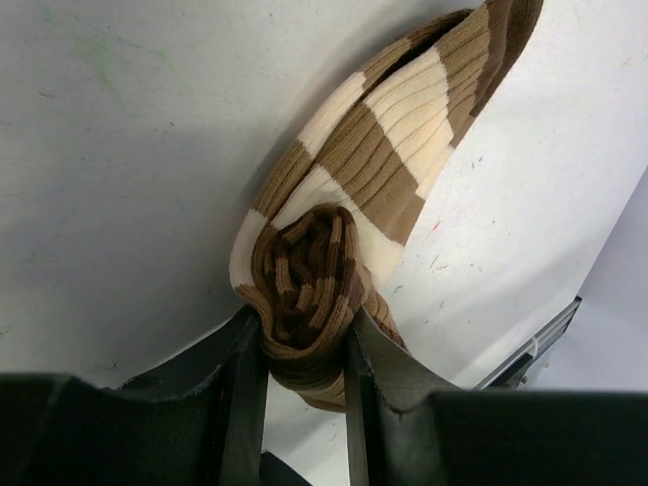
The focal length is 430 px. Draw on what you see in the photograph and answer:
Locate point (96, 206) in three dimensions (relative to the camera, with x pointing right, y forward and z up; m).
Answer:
(-0.054, 0.101, 0.009)

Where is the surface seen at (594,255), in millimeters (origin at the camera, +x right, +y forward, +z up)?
(386, 604, -18)

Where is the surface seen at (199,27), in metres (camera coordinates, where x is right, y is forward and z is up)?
(-0.028, 0.098, 0.049)

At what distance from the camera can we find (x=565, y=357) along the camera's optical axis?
738 millimetres

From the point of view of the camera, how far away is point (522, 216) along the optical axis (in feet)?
1.01

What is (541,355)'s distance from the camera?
2.226 feet

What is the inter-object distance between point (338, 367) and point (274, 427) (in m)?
0.10

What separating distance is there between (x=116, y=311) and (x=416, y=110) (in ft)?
0.35

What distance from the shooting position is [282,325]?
125mm

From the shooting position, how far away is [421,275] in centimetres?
24.0

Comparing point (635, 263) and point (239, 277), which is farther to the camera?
point (635, 263)

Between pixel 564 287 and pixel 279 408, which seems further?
pixel 564 287

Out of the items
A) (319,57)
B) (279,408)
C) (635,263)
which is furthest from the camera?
(635,263)

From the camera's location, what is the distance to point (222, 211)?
126mm

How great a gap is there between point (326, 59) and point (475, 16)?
46mm

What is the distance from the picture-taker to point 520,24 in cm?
14.5

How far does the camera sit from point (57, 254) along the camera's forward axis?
99 millimetres

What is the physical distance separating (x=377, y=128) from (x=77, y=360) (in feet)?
0.36

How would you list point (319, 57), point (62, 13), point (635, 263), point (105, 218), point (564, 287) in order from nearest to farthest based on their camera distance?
point (62, 13), point (105, 218), point (319, 57), point (564, 287), point (635, 263)

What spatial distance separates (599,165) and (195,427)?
43.4 centimetres

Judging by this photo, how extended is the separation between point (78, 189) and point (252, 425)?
6.8cm

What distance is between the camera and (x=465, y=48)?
5.13 inches

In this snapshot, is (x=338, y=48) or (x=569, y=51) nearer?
(x=338, y=48)
